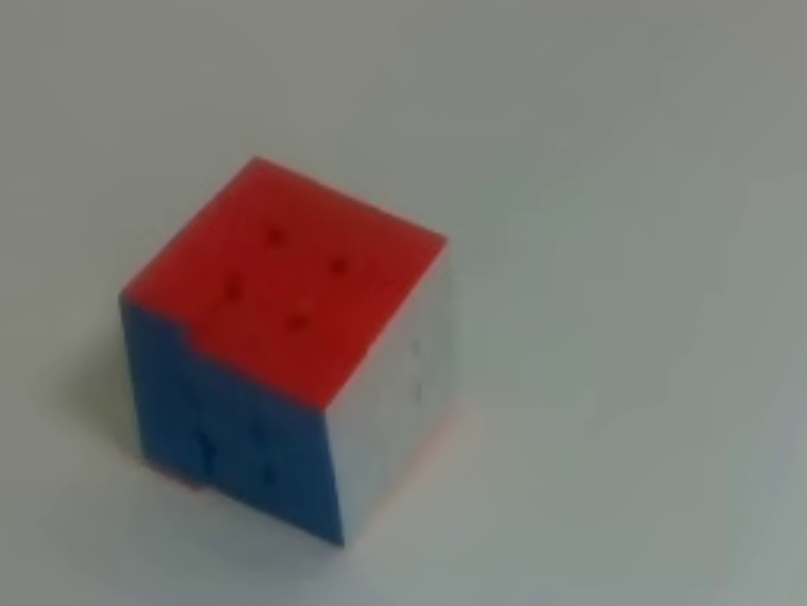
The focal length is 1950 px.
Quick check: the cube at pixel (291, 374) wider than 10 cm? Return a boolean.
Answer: False
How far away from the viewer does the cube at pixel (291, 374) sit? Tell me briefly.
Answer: 40.8 cm.
